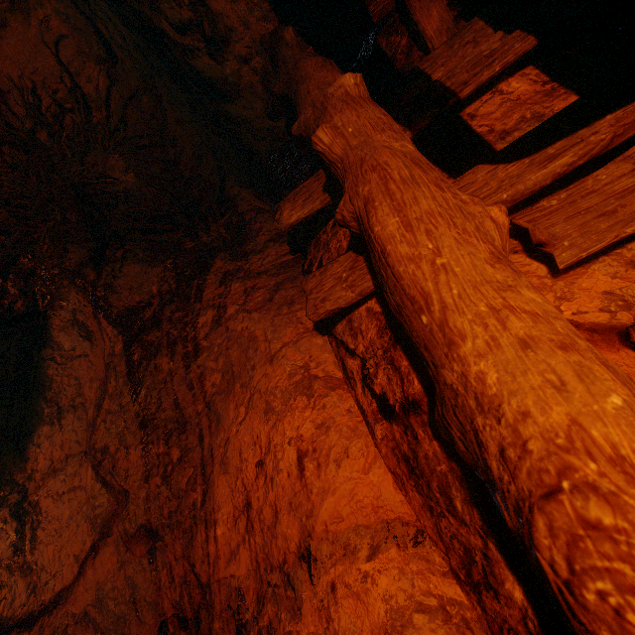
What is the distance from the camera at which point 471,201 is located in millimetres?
896

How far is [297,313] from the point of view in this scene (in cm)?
189

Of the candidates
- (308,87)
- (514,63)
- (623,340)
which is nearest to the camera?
(623,340)

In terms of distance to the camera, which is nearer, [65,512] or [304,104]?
[304,104]

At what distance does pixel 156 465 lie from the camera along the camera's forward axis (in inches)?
80.5

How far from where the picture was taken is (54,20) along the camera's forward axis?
83.6 inches

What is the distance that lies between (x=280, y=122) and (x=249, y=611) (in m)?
3.40

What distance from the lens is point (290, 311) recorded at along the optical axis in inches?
75.6

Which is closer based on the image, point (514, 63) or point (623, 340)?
point (623, 340)

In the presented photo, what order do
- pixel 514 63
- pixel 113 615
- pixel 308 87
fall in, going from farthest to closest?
pixel 113 615 > pixel 308 87 > pixel 514 63

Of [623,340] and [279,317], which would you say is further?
[279,317]

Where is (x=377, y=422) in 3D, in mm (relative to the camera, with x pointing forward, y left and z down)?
(1249, -236, 412)

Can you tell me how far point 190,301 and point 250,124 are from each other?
1.73 metres

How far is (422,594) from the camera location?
3.02 ft

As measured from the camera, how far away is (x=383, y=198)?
0.93 m

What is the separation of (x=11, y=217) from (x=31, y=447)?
199 cm

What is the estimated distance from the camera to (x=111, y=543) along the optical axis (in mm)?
2016

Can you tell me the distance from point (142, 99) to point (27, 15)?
2.34 ft

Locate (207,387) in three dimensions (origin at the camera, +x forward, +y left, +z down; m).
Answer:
(2.02, 0.70, 0.44)

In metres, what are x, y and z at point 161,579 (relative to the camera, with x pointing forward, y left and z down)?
(1.75, 0.86, 1.44)

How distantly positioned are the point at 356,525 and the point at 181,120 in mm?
3259

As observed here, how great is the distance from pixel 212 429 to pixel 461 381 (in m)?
1.61

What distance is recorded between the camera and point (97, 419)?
2.54 meters
